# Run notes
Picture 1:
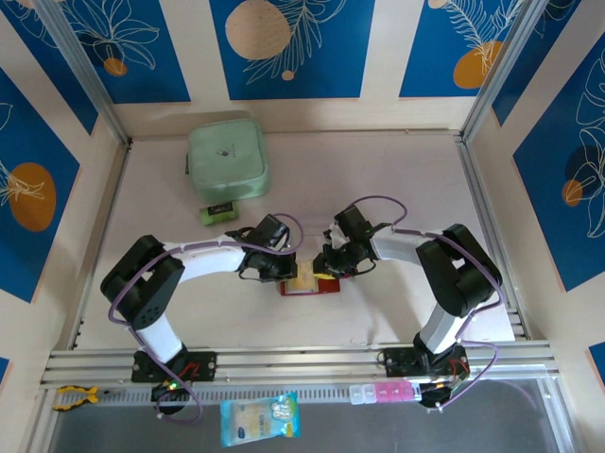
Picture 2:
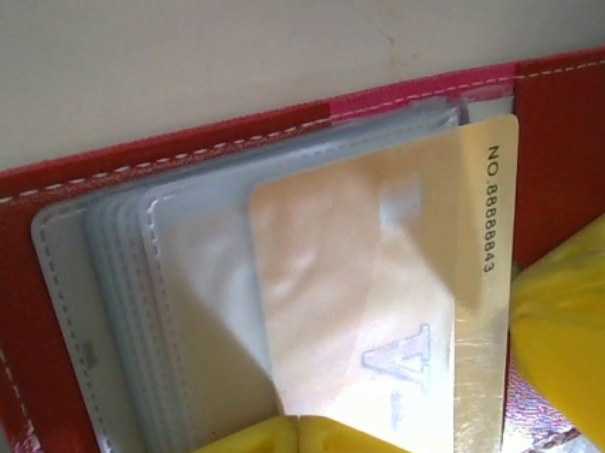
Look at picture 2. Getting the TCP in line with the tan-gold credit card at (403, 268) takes 1.8 centimetres to the right and 2.6 centimetres up.
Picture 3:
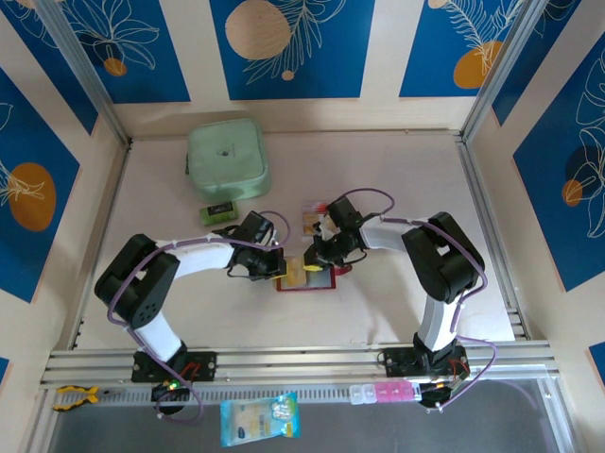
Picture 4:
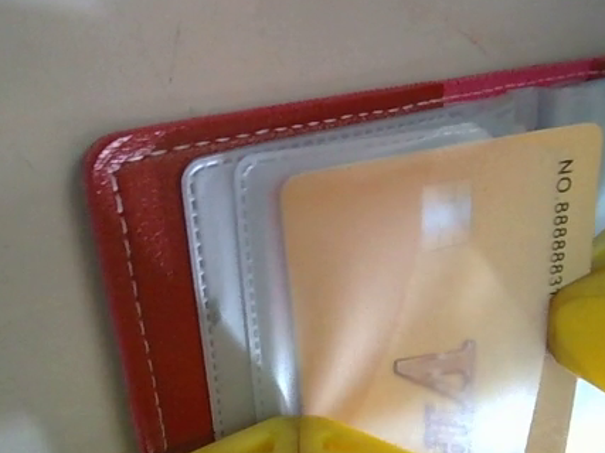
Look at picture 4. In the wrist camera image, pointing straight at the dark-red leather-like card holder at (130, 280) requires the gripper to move up.
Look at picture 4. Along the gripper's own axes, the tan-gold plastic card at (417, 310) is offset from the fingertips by 1.9 centimetres to the right, 2.2 centimetres up and 0.8 centimetres forward.
